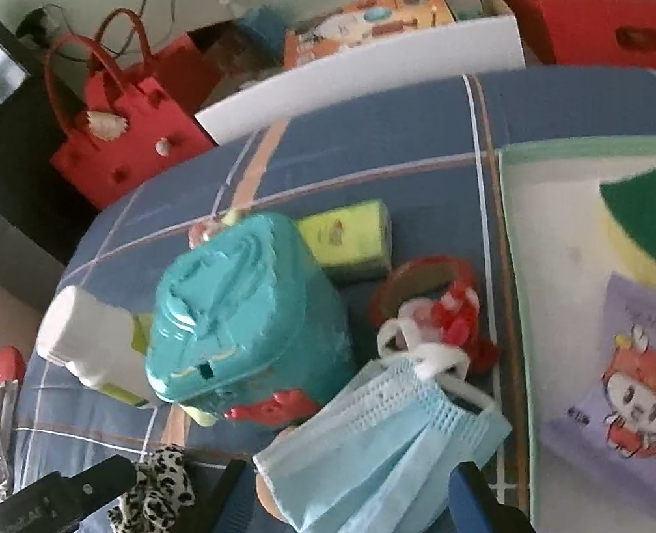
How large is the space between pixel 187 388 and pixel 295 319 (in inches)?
2.13

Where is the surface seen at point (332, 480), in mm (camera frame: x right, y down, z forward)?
(1, 87, 148)

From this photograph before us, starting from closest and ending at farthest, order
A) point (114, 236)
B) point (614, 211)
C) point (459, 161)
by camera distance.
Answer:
point (614, 211) → point (459, 161) → point (114, 236)

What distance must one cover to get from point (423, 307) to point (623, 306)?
0.309 ft

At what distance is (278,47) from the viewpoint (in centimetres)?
65.2

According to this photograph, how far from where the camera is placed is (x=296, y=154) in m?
0.376

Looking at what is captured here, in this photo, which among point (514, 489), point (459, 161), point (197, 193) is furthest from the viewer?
point (197, 193)

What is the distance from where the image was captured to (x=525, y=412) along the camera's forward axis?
158mm

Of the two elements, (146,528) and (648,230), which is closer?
(648,230)

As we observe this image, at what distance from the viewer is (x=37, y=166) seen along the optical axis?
585mm

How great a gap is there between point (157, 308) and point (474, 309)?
145mm

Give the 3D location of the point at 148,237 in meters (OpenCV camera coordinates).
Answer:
(-0.198, -0.041, 0.415)

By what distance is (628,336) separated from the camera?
0.129 metres

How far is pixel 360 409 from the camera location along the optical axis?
0.517 ft

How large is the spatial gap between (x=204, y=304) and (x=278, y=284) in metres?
0.036

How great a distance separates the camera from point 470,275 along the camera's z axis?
19.7 cm

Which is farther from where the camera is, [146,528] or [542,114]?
[542,114]

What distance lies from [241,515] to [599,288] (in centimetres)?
19.4

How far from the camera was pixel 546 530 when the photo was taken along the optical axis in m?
0.121

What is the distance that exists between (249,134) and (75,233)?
16.58 inches

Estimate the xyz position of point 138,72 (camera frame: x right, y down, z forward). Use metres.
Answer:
(-0.301, -0.333, 0.548)

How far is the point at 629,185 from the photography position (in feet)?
0.546

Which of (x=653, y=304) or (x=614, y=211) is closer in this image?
(x=653, y=304)
